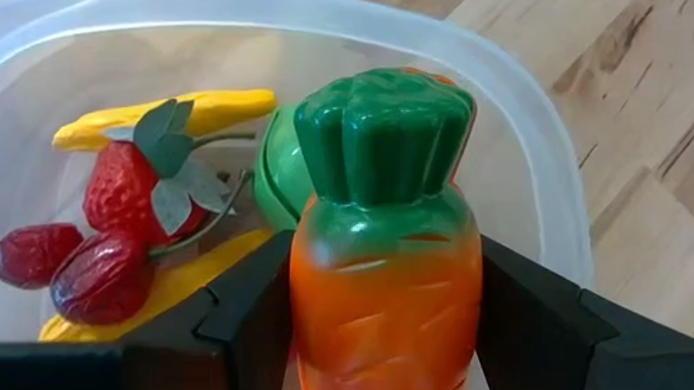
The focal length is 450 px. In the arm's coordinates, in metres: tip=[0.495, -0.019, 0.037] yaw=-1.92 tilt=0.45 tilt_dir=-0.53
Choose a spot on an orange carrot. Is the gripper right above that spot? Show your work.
Orange carrot: pixel (382, 275)
Going straight down, the gripper lands at: (386, 254)
Error right in the picture ~ -0.007 m
Error up in the picture ~ -0.001 m
Picture right, in the arm's axes = (cos(yaw), sin(yaw)) = (cos(-1.92), sin(-1.92)) = (-0.342, -0.940)
Picture up, in the arm's axes = (-sin(yaw), cos(yaw)) = (0.940, -0.342)
Move = error right * picture right + error up * picture up = -0.007 * (-0.342, -0.940) + (-0.001) * (0.940, -0.342) = (0.001, 0.007) m
New position = tip + move = (0.495, -0.019) + (0.001, 0.007) = (0.496, -0.012) m
Distance to move = sqrt(0.001**2 + 0.007**2) = 0.007 m
Lined up (within 0.02 m)? 0.007 < 0.02, so yes
